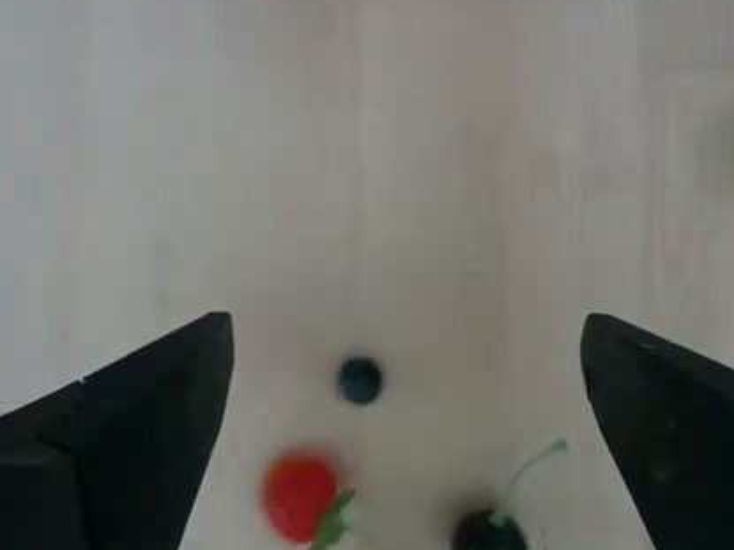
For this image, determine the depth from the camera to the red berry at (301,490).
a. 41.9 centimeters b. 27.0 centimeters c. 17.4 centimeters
c.
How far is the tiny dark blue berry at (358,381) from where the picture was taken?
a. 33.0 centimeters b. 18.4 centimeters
b.
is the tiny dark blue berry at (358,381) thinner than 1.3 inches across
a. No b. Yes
b.
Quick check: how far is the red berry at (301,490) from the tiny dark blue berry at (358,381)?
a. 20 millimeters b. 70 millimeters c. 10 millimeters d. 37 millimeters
d.
